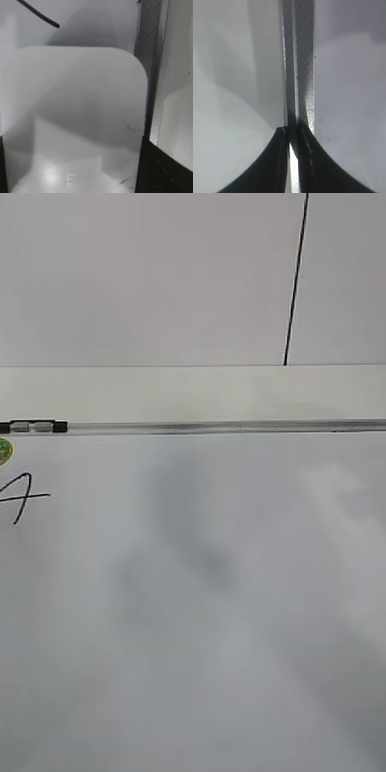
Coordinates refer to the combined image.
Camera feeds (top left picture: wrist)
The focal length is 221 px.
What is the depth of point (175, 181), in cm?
7.4
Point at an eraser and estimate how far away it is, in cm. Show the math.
Position in the image: (73, 103)
Opposite edges: (3, 131), (143, 131)
Apparent span = 143 - 3 = 140 px
Real span ≈ 6.0 cm
Depth = focal length · real span / apparent span = 221 · 6.0 / 140 = 9.5 cm
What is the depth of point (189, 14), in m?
0.12
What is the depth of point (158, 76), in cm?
12.5
